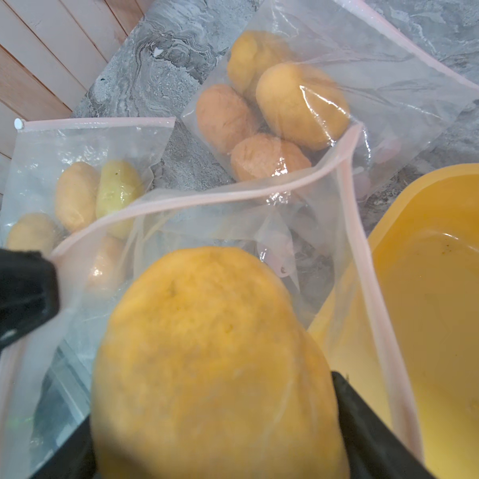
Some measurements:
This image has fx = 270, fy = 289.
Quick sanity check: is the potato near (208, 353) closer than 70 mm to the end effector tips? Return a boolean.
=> true
